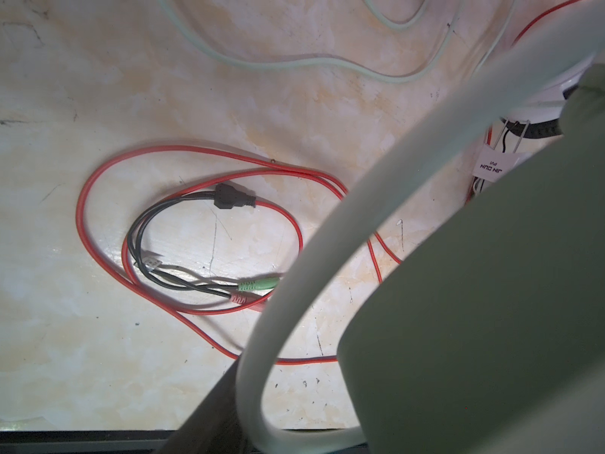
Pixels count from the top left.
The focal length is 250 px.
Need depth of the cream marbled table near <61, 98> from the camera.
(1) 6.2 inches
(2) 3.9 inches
(1)
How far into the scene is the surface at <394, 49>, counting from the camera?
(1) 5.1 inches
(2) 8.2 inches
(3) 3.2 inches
(2)
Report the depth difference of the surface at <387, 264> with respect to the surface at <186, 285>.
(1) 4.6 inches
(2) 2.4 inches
(2)
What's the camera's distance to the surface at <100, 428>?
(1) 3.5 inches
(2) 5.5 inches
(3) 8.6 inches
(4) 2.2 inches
(3)
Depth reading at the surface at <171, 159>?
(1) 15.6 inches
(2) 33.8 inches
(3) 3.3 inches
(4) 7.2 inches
(4)
